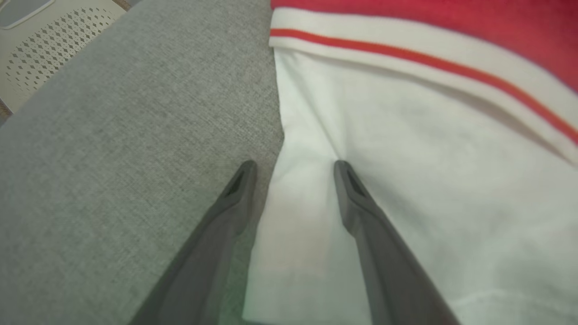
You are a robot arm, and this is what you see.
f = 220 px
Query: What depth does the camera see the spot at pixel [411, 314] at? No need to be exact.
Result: 0.05 m, roughly.
